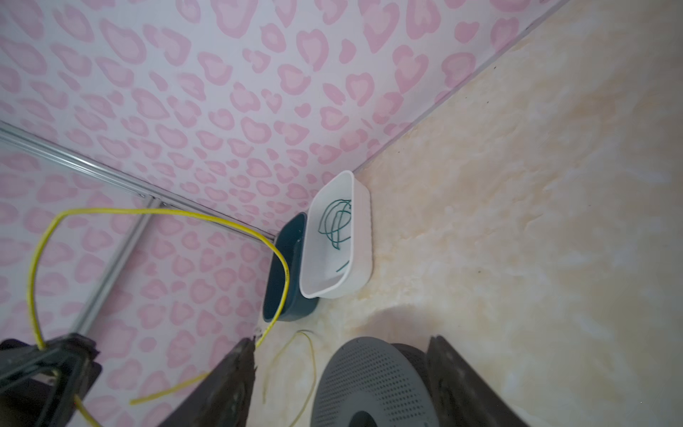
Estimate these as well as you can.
Which is closer: the spot at (459, 320), the dark teal bin at (295, 312)? the spot at (459, 320)
Estimate the true distance between the white plastic bin at (360, 228) and the dark teal bin at (295, 312). I need it in cm. approx. 22.0 cm
How much depth separates the white plastic bin at (360, 228) from the spot at (294, 321)? I need it in cm. approx. 14.0 cm
Does the spot at (620, 29) appear closer to the camera than the spot at (93, 178) in this picture? Return a boolean. true
Compute the depth of the spot at (501, 160) in camera coordinates. I need it in cm. approx. 32.6 cm
